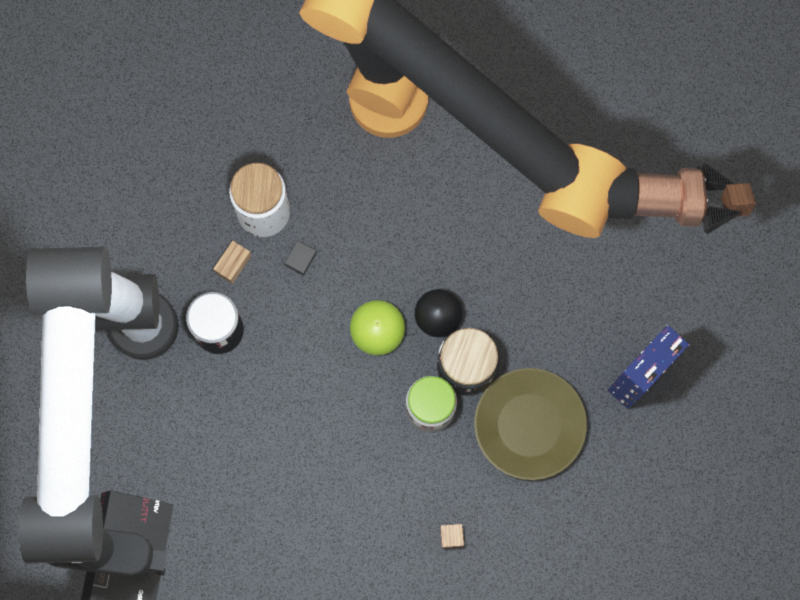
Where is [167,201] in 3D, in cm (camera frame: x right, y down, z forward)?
(-35.2, -14.9, 263.5)

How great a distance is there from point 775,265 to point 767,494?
0.34 meters

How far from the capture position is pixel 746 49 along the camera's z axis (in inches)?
105.73

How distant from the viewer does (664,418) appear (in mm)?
2576

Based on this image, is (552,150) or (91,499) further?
(552,150)

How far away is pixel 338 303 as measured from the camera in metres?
2.61

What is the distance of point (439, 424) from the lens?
2.50 metres

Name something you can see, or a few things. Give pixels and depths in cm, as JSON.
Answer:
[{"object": "cube", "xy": [452, 536], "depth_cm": 251.1}, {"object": "jar", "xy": [430, 404], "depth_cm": 248.1}]

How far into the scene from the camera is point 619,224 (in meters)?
2.63

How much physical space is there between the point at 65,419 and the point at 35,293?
14.9 centimetres

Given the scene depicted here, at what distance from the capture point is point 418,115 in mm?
2627

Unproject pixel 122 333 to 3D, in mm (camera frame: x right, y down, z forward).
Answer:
(-408, 49, 2561)

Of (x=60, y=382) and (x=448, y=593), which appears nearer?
(x=60, y=382)

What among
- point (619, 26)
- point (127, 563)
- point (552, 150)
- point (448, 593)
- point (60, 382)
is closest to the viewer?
point (60, 382)

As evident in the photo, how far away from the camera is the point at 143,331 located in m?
2.48

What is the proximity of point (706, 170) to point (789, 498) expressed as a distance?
510mm

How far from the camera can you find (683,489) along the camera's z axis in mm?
2556

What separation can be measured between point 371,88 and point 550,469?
2.004 feet
